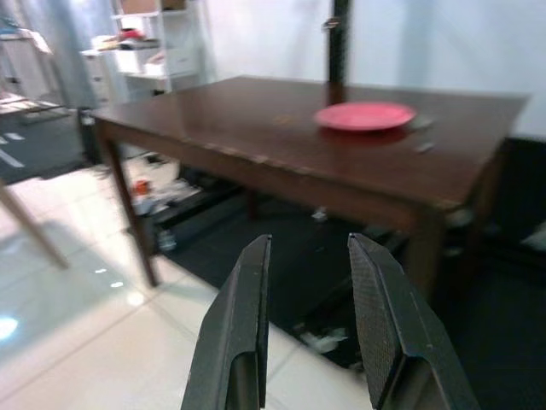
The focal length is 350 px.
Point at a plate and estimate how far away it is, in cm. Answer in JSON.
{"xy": [365, 114], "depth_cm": 79.9}
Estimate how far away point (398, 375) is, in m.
0.070
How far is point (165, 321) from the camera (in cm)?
111.4
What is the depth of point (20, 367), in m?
0.992
